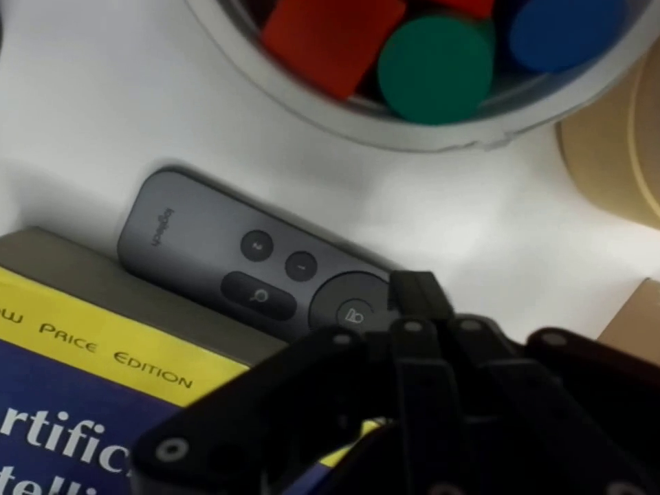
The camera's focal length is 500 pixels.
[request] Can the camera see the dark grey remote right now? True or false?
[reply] true
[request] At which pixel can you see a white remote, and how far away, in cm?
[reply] not in the image
